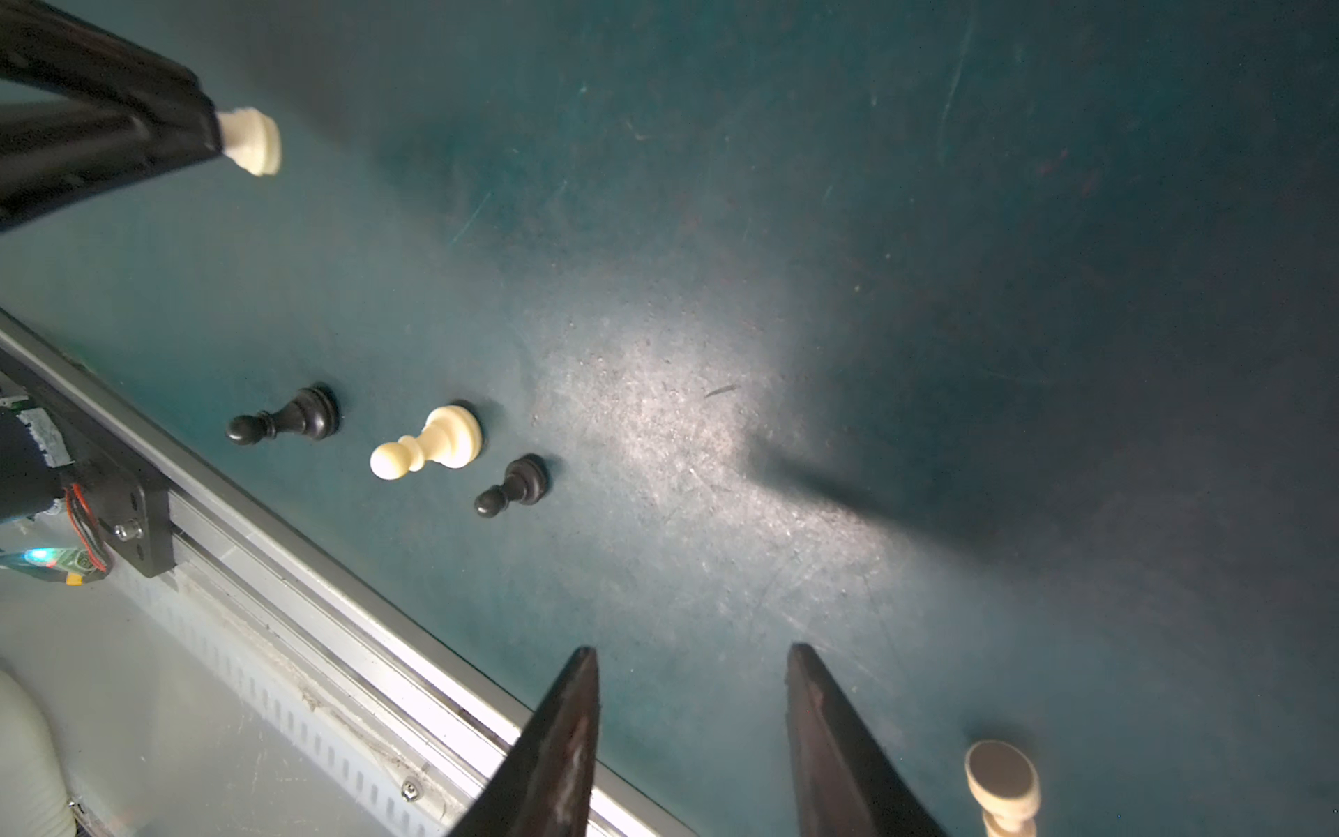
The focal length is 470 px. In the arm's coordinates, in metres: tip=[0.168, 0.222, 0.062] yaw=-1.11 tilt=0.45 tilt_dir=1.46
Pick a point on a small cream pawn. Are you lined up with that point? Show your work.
Small cream pawn: pixel (448, 443)
Where the gripper would land: (745, 548)
Offset right in the image ~ -0.105 m
Offset up in the image ~ 0.023 m
Image right, in the arm's axes = (cos(yaw), sin(yaw)) = (cos(-1.11), sin(-1.11)) = (0.445, -0.896)
Image up, in the arm's axes = (-sin(yaw), cos(yaw)) = (0.896, 0.445)
Move = offset right * image right + offset up * image up = -0.105 * (0.445, -0.896) + 0.023 * (0.896, 0.445) = (-0.026, 0.104) m
New position = tip + move = (0.168, 0.222) + (-0.026, 0.104) = (0.142, 0.326) m
Distance to move = sqrt((-0.026)**2 + 0.104**2) = 0.107 m
Lined up (within 0.02 m)? 0.107 >= 0.02, so no
